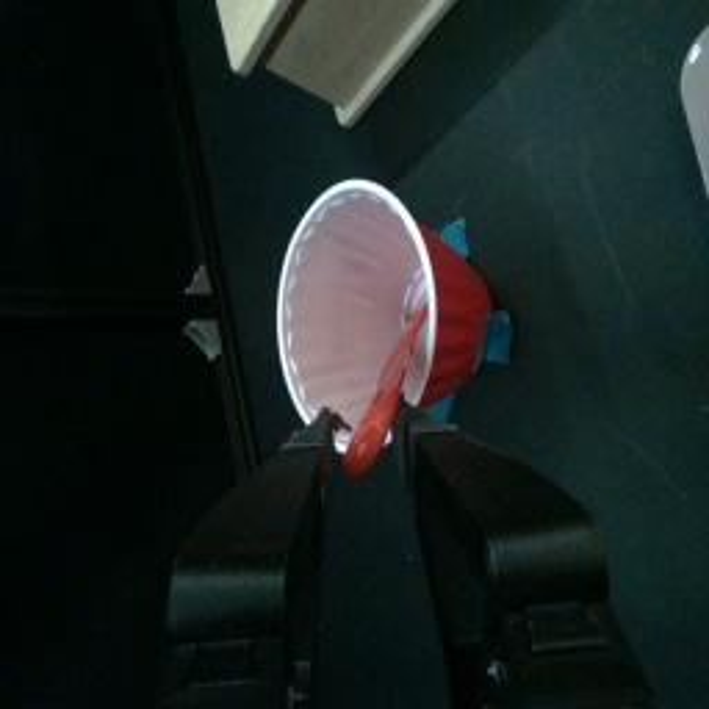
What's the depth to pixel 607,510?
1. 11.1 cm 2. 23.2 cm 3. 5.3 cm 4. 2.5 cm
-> 2
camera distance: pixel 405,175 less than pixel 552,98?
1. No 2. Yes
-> 1
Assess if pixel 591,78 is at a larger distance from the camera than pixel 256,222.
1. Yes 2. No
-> 2
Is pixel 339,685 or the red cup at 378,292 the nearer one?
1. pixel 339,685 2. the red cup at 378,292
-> 2
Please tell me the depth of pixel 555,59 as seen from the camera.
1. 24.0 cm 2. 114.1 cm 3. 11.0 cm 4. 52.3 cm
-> 1
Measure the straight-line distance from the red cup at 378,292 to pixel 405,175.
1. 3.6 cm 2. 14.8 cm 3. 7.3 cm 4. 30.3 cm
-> 3
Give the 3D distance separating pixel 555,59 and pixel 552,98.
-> 1.6 cm
